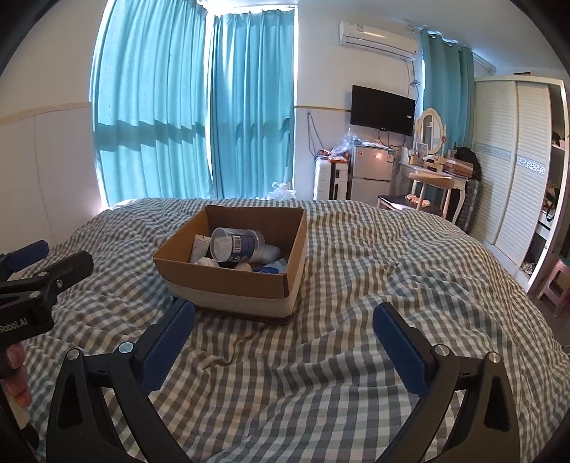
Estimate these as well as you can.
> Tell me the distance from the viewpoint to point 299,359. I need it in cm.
24.1 cm
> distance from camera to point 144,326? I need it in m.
0.274 m
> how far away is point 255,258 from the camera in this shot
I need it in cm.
40.9 cm
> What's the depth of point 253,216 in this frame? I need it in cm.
43.7 cm
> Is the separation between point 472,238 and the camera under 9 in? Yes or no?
no
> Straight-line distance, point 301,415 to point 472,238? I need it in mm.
621 mm
